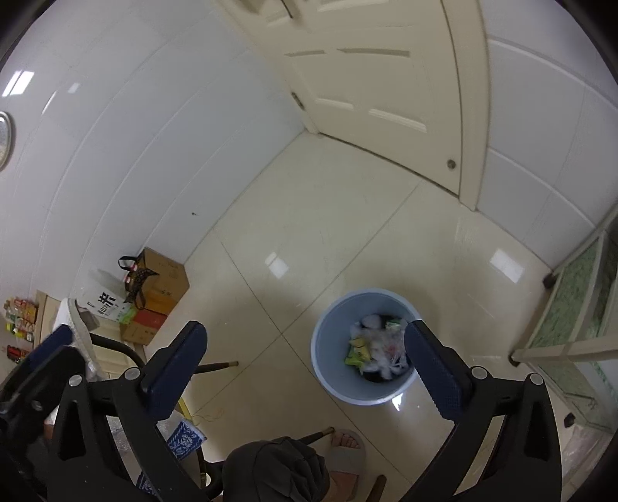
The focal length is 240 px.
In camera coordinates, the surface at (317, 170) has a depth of 104cm.
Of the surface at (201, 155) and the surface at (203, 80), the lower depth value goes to the surface at (203, 80).
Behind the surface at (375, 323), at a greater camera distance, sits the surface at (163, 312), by 51cm.
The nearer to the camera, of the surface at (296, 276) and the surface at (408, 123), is the surface at (408, 123).
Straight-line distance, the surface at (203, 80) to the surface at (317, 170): 67cm.
